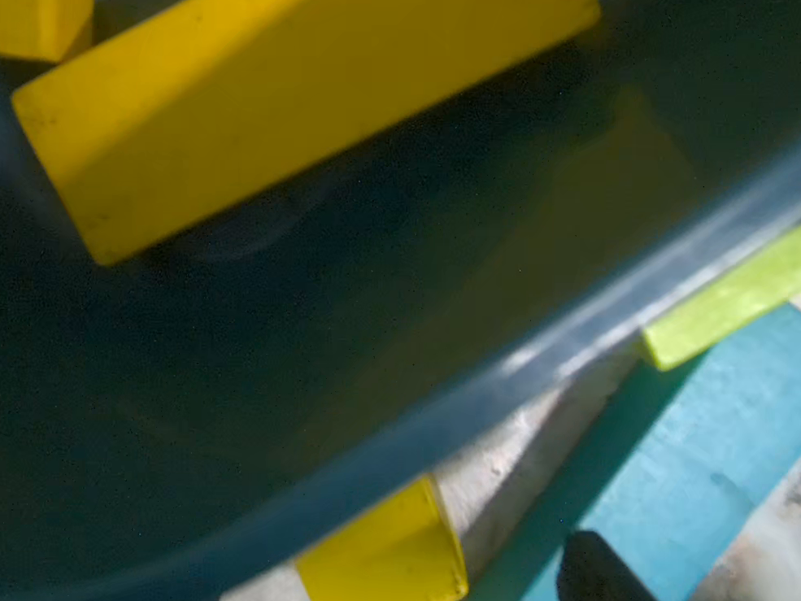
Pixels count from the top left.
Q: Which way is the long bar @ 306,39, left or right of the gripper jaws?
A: left
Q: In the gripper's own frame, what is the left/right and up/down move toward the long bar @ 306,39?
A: left: 14 mm and up: 75 mm
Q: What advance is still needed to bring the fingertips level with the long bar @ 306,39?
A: 31 mm
